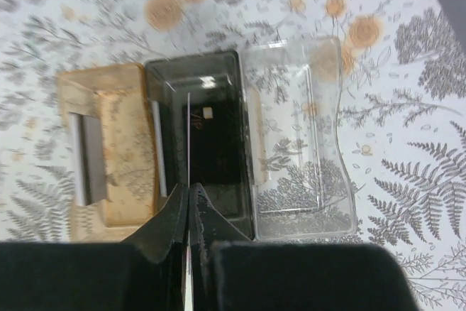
> Measure the black VIP card for me, longest side.
a) 0.08m b) 0.04m c) 0.38m d) 0.18m
a
> For my lab report, what is the width of the black VIP card?
a) 0.05m b) 0.17m c) 0.31m d) 0.10m
a
> Let me know the depth of the black VIP card.
a) 1.32m b) 0.32m c) 0.65m
b
